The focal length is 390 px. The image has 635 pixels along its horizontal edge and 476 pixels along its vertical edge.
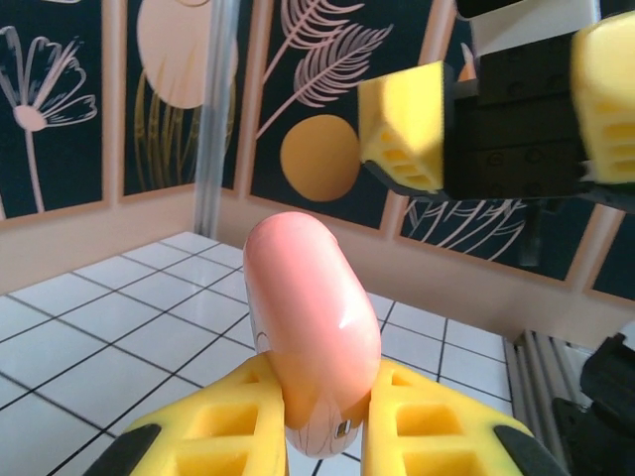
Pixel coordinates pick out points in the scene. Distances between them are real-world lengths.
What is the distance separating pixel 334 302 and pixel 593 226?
765 mm

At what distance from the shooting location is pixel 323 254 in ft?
0.253

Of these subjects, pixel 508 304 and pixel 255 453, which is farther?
pixel 508 304

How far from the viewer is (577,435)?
454mm

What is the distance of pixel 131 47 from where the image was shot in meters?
0.639

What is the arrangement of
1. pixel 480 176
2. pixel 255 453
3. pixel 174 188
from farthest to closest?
1. pixel 174 188
2. pixel 480 176
3. pixel 255 453

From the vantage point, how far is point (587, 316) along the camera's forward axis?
2.315 feet

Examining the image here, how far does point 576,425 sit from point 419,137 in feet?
1.616

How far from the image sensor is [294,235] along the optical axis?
7.9 cm

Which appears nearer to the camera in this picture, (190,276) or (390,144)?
(390,144)

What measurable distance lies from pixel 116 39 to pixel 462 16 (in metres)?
0.610

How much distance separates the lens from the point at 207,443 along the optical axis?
5.9 cm

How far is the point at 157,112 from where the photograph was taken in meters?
0.731

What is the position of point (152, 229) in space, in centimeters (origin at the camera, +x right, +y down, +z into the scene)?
(-33.6, -2.2, 80.5)

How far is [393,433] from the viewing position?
0.200 feet

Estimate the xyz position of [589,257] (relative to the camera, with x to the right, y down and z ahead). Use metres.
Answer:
(0.481, 0.030, 0.682)

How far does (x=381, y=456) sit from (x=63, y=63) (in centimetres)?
66.9

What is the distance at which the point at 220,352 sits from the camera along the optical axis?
0.524 metres

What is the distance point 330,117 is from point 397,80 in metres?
0.679

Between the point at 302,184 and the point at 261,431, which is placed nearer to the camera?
the point at 261,431

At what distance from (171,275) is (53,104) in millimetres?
316

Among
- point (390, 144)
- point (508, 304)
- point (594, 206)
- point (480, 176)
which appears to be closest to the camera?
point (390, 144)

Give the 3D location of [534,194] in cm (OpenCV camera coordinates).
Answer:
(9.7, -2.0, 17.3)
